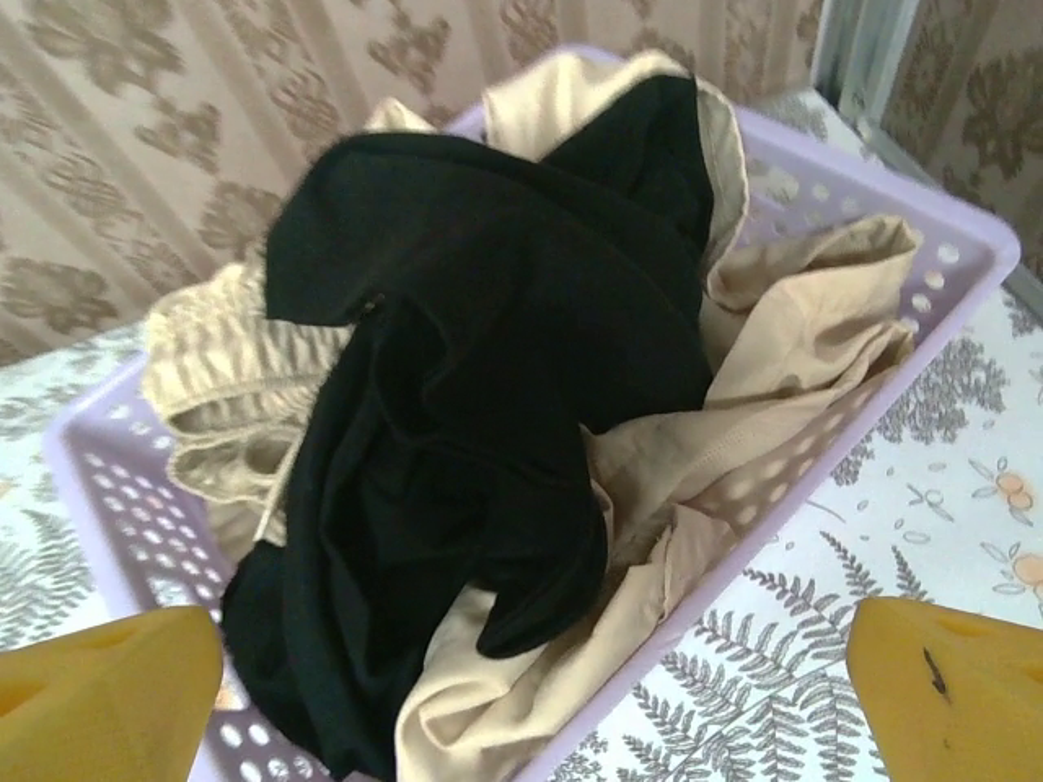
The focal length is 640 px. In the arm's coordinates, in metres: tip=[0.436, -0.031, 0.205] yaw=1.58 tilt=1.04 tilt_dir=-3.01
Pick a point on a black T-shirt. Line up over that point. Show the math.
Black T-shirt: pixel (489, 391)
Going straight down, the gripper lands at: (607, 720)
Offset right in the image ≈ -0.017 m
Offset up in the image ≈ 0.070 m
Image right, in the arm's axes = (cos(yaw), sin(yaw)) = (cos(1.58), sin(1.58)) = (-0.009, 1.000)
Image up, in the arm's axes = (-sin(yaw), cos(yaw)) = (-1.000, -0.009)
Move = offset right * image right + offset up * image up = -0.017 * (-0.009, 1.000) + 0.070 * (-1.000, -0.009) = (-0.070, -0.018) m
Goal = tip + move = (0.436, -0.031) + (-0.070, -0.018) = (0.366, -0.049) m
Length of the move = sqrt((-0.070)^2 + (-0.018)^2) = 0.072 m
Lined up before moving (within 0.02 m)? 0.072 >= 0.02, so no
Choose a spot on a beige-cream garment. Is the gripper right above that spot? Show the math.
Beige-cream garment: pixel (799, 351)
Going straight down, the gripper lands at: (607, 720)
Offset right in the image ≈ 0.079 m
Offset up in the image ≈ 0.114 m
Image right, in the arm's axes = (cos(yaw), sin(yaw)) = (cos(1.58), sin(1.58)) = (-0.009, 1.000)
Image up, in the arm's axes = (-sin(yaw), cos(yaw)) = (-1.000, -0.009)
Move = offset right * image right + offset up * image up = 0.079 * (-0.009, 1.000) + 0.114 * (-1.000, -0.009) = (-0.115, 0.078) m
Goal = tip + move = (0.436, -0.031) + (-0.115, 0.078) = (0.321, 0.047) m
Length of the move = sqrt((-0.115)^2 + 0.078^2) = 0.139 m
Lined up (within 0.02 m)? 0.139 >= 0.02, so no
